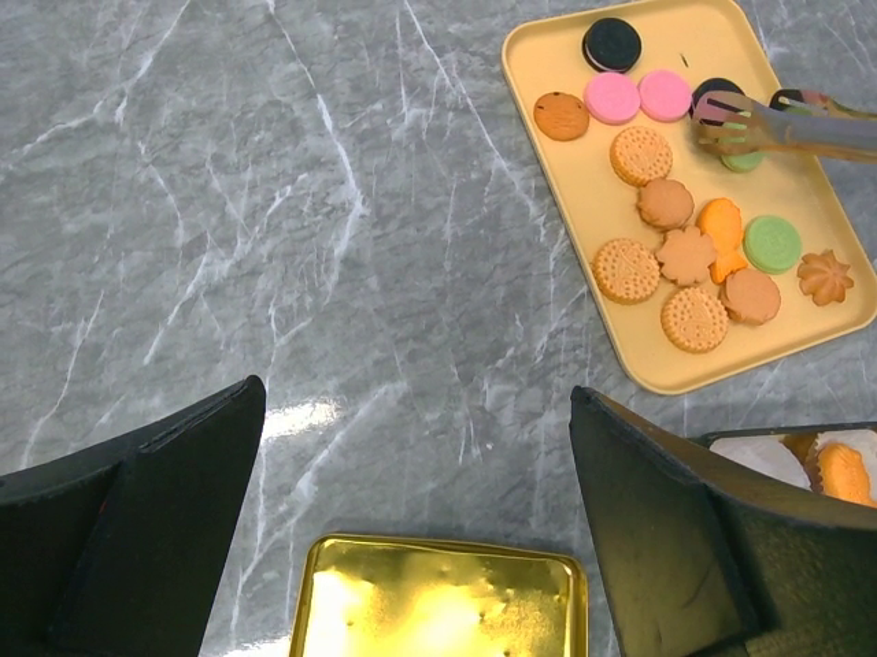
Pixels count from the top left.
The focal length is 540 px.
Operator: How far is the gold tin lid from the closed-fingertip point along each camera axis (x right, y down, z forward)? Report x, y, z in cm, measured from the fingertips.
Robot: [-2.9, 14.4, 17.8]
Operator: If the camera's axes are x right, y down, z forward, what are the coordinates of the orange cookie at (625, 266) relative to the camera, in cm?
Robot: [13.5, -4.7, 38.2]
